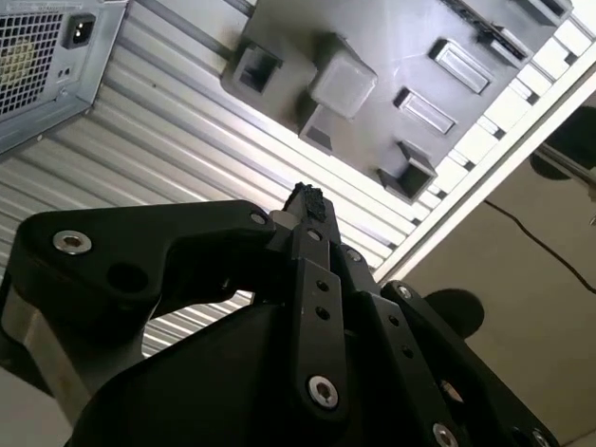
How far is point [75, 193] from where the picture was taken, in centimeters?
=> Roughly 39.3 cm from the viewpoint.
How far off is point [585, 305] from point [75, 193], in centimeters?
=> About 190.2 cm apart.
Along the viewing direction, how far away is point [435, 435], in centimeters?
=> Around 6.3 cm.
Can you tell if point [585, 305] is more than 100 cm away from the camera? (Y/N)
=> Y
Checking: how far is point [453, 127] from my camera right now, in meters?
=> Estimated at 0.339 m.
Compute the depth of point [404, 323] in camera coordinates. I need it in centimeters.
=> Roughly 9.3 cm from the viewpoint.
